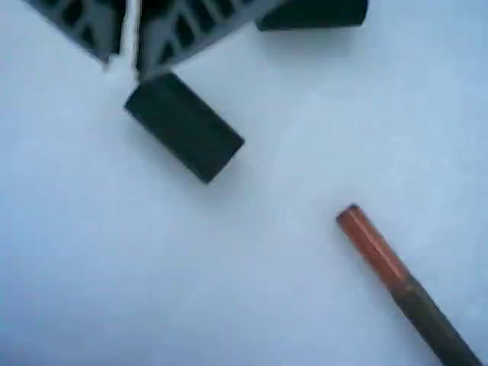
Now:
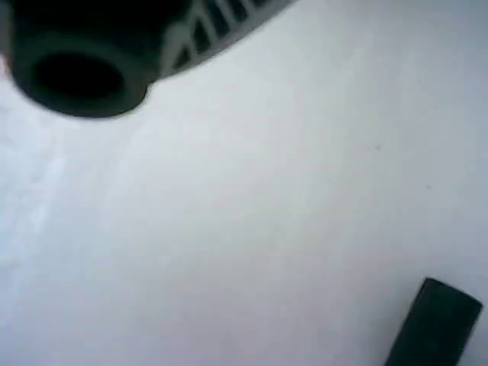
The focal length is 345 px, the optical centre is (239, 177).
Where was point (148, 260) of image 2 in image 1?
out of view
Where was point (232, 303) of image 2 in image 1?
out of view
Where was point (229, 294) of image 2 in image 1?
out of view
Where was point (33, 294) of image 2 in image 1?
out of view
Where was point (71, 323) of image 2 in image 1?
out of view
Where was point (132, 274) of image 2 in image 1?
out of view
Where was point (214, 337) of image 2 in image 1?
out of view
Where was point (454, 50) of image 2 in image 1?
out of view
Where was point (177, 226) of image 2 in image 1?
out of view
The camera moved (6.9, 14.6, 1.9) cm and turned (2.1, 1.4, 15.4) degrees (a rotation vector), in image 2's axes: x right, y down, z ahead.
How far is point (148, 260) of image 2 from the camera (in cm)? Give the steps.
Match in image 1: out of view, so can't triangulate
Depth by eye ≈ 23.7 cm
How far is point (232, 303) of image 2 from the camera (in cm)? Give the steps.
Match in image 1: out of view, so can't triangulate
Depth by eye ≈ 23.9 cm
